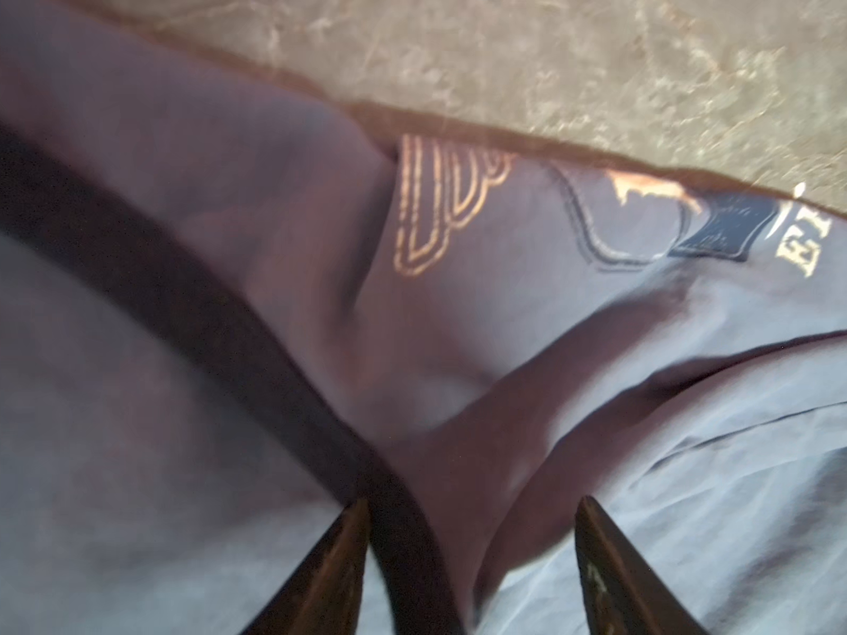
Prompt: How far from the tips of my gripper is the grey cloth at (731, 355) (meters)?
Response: My estimate: 0.119 meters.

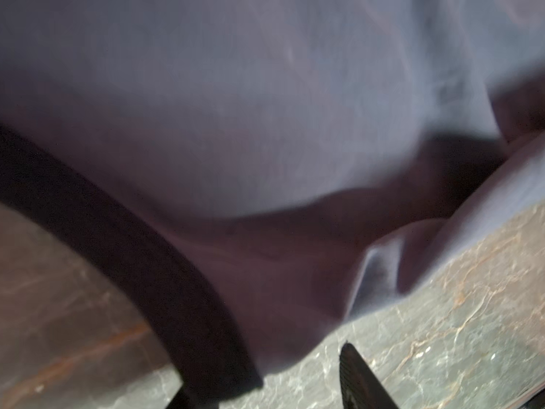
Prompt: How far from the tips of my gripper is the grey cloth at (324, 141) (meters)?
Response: My estimate: 0.079 meters.

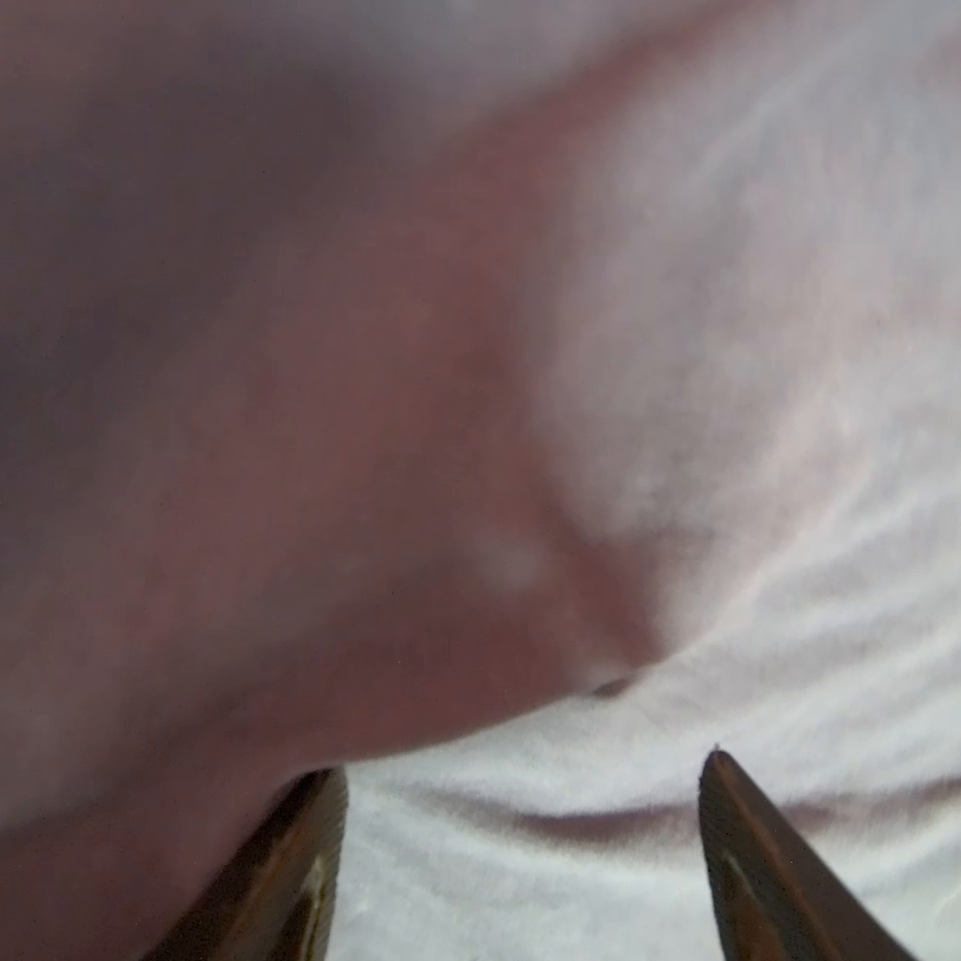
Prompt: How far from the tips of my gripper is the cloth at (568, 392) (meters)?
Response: My estimate: 0.065 meters.

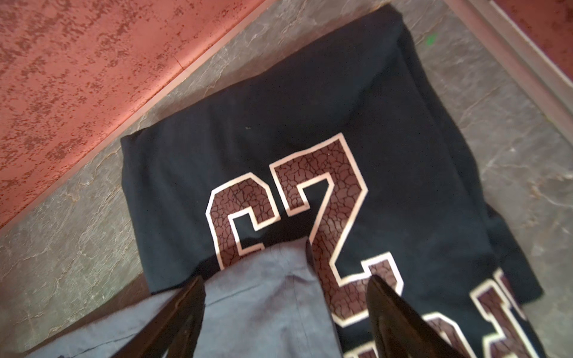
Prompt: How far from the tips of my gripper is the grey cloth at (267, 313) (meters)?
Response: My estimate: 0.054 meters.

